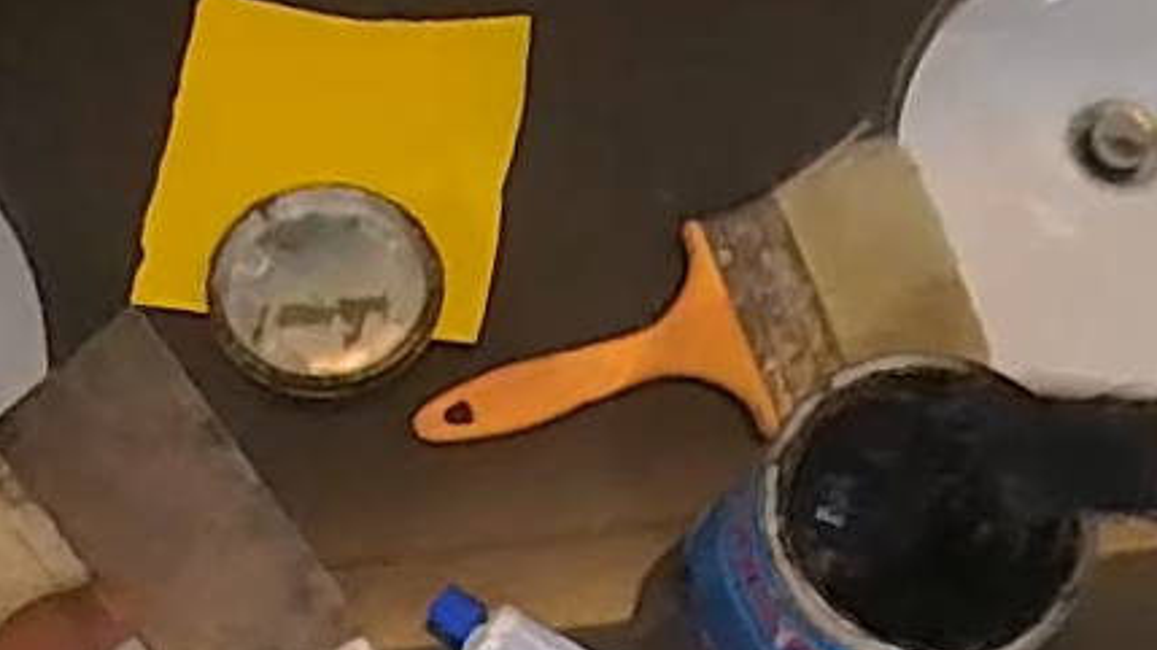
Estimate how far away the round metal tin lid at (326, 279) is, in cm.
63.1
